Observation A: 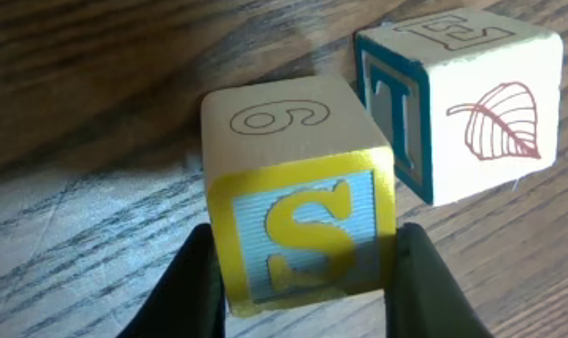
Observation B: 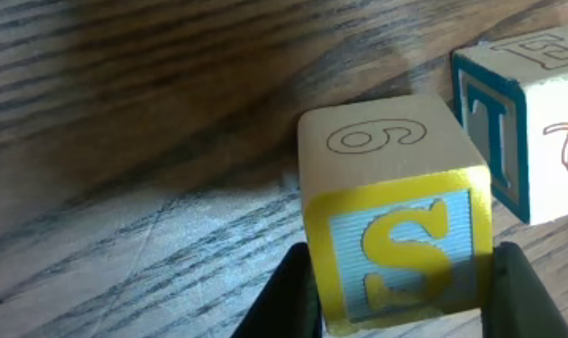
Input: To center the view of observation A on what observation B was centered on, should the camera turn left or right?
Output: left
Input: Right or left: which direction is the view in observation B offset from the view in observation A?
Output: left
